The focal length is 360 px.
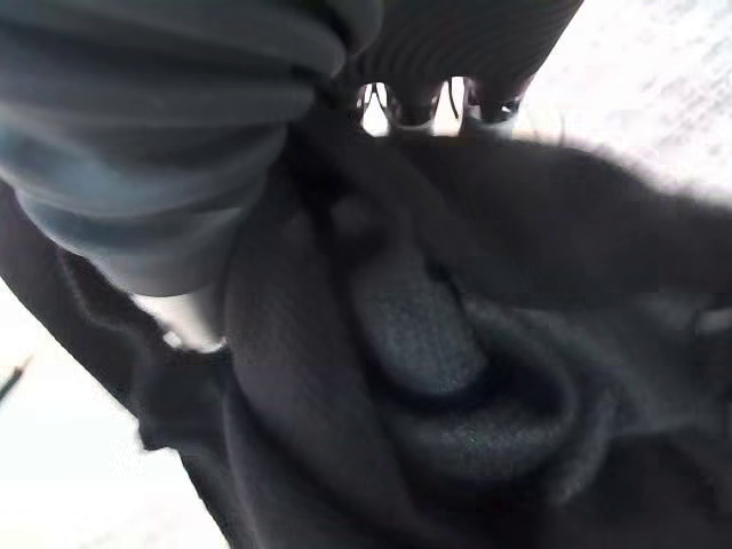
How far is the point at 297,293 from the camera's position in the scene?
56 millimetres

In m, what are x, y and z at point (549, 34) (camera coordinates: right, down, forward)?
(0.043, -0.055, 0.077)

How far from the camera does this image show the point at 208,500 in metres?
0.08

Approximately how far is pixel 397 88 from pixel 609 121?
0.62 meters

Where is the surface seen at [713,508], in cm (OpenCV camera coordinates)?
(7.4, 4.4, 7.1)

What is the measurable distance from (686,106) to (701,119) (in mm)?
32

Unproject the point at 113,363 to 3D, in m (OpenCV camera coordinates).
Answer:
(-0.056, 0.017, 0.084)

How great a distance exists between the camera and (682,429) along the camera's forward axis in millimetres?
73

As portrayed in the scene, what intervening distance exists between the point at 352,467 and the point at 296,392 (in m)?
0.01

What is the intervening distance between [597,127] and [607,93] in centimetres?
7.1

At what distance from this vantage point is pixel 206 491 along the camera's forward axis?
0.08 m

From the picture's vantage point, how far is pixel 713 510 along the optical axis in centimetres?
7.1

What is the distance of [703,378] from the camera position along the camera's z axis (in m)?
0.07

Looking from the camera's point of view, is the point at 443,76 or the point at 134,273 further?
the point at 443,76

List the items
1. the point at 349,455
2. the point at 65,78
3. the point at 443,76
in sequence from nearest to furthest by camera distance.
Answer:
1. the point at 65,78
2. the point at 349,455
3. the point at 443,76

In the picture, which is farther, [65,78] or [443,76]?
[443,76]

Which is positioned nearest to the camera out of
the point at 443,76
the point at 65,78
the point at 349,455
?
the point at 65,78

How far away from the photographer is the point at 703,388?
73 mm

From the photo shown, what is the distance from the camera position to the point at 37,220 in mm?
44

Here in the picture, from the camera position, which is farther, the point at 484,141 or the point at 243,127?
the point at 484,141

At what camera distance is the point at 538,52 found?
3.23 inches

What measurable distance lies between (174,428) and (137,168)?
0.06 meters

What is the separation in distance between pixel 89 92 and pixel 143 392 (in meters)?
0.06
